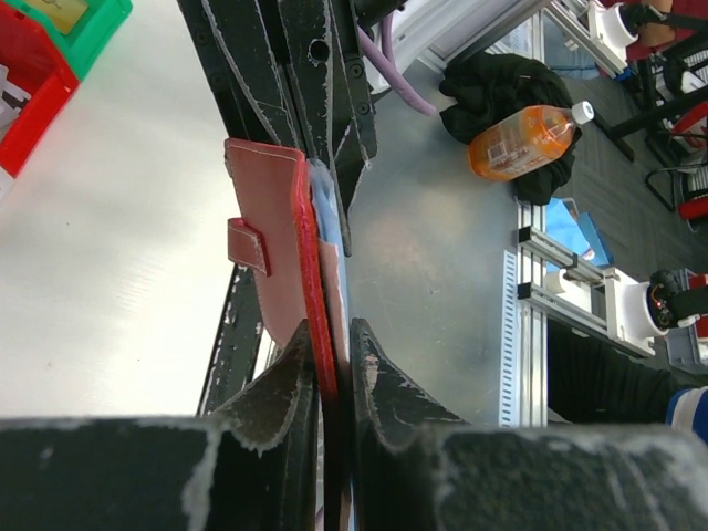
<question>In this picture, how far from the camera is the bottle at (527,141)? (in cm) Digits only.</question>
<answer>76</answer>
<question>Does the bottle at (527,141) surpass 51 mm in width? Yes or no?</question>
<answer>yes</answer>
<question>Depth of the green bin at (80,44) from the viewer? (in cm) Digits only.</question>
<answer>47</answer>
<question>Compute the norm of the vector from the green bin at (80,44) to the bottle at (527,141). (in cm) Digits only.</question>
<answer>62</answer>
